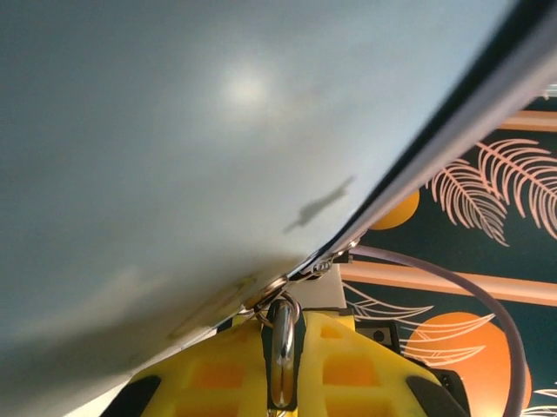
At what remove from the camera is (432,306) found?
675mm

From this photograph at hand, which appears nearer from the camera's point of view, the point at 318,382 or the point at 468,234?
the point at 318,382

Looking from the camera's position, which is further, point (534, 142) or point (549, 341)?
point (534, 142)

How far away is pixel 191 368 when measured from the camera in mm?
68

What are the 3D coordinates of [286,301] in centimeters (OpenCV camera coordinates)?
(0.2, 2.2, 8.2)

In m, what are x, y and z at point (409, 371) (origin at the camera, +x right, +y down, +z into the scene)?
(0.025, 0.030, 0.064)

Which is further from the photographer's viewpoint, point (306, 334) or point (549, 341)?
point (549, 341)

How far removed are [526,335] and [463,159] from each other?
1.180 feet

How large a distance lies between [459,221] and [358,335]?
70.9 cm

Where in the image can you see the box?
[218, 130]

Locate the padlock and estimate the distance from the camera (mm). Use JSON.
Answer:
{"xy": [281, 352], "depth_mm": 71}

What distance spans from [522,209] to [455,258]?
165 mm

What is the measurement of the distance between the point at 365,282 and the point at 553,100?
1.777ft

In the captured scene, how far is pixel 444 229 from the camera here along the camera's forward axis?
697 millimetres

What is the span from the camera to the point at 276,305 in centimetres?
8.1

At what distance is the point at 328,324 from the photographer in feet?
0.281

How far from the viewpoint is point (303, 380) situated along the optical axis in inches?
2.45

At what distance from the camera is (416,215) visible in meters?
0.710

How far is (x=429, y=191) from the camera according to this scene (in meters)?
0.714
